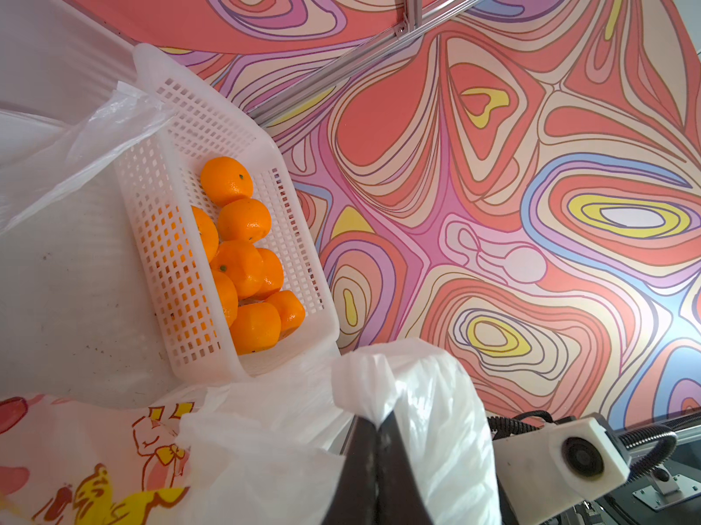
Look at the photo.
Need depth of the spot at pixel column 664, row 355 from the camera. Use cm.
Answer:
About 60.1 cm from the camera.
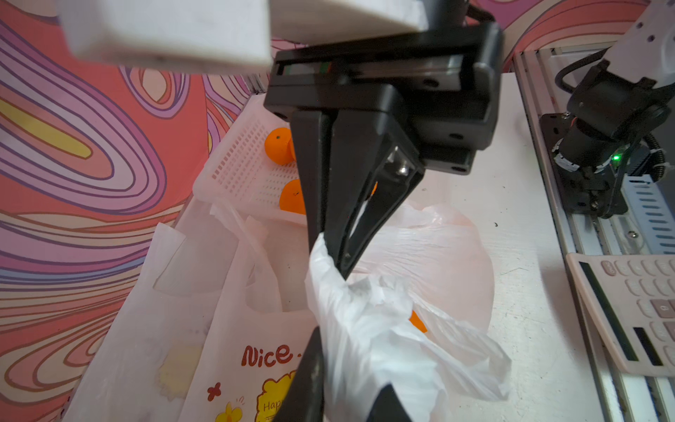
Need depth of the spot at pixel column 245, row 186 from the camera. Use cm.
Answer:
About 49.4 cm from the camera.
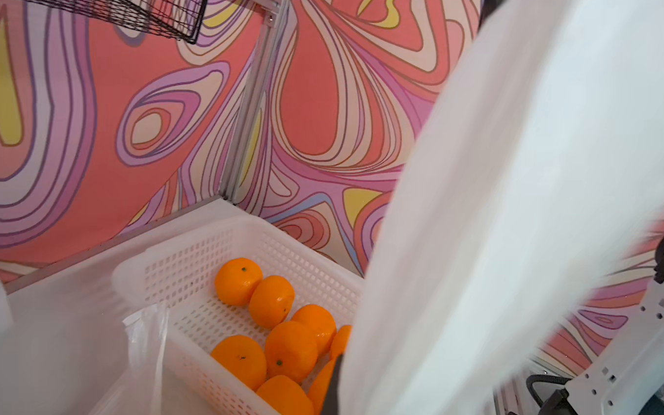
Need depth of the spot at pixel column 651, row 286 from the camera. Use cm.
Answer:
About 37.1 cm from the camera.
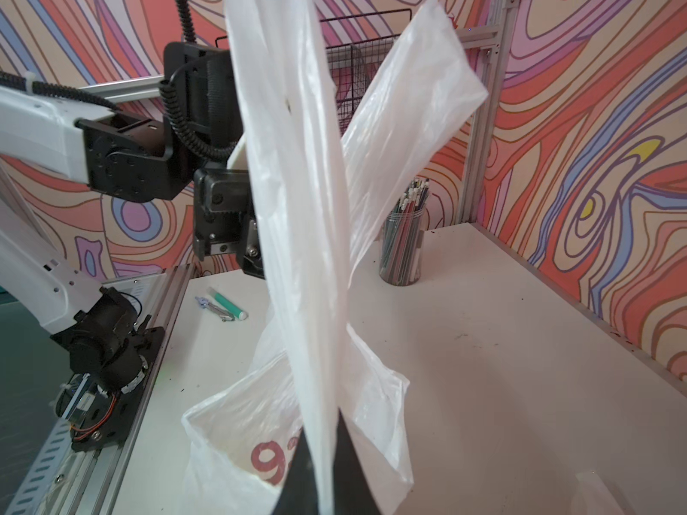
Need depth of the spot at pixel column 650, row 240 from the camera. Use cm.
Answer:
About 44.2 cm from the camera.
